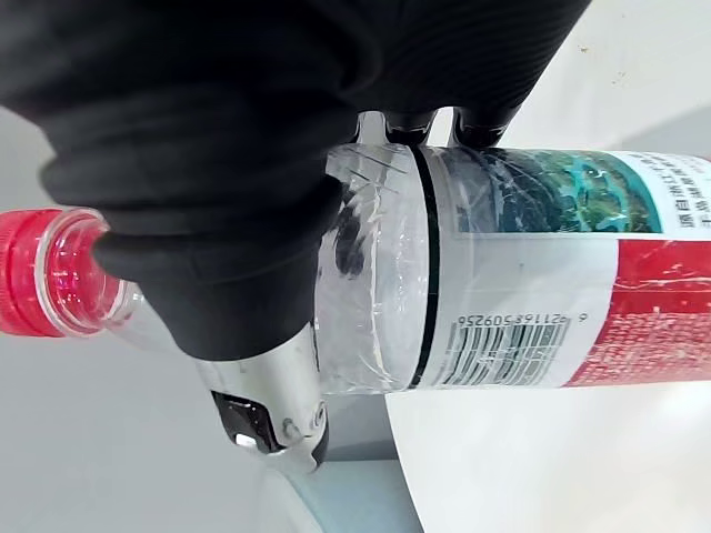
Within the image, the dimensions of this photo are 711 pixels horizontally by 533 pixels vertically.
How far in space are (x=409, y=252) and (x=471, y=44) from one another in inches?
1.60

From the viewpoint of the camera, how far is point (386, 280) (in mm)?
81

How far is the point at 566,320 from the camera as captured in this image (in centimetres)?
8.1

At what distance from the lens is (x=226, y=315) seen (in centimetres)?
5.7

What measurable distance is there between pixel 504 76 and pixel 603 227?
1.74 inches

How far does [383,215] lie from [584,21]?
15.4 centimetres

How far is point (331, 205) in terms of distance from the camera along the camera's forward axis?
0.192 feet

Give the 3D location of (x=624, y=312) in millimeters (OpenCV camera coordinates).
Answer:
(68, 8, 81)

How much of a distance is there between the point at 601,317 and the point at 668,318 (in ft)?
0.057

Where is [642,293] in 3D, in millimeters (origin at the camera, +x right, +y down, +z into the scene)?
(71, 3, 80)

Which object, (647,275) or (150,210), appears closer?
(150,210)

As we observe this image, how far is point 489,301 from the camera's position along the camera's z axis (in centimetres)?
7.9

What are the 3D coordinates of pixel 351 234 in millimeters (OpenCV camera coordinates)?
(1, -11, 82)

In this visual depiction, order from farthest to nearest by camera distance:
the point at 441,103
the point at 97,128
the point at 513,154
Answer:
the point at 513,154 > the point at 441,103 > the point at 97,128

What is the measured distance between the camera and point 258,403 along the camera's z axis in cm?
6.9

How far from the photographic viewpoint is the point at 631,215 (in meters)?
0.080

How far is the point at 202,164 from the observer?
42 millimetres

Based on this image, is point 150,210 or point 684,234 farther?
point 684,234

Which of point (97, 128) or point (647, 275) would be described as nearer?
point (97, 128)

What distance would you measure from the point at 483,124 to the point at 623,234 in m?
0.043

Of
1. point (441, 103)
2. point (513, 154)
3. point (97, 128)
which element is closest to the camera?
point (97, 128)

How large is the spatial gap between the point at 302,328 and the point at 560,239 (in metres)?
0.063

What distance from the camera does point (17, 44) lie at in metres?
0.033
